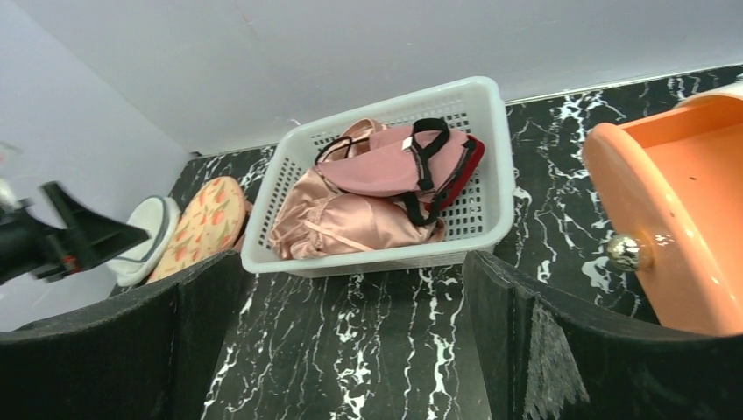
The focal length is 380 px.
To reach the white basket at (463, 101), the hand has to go right.
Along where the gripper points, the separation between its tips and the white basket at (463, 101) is 37 cm.
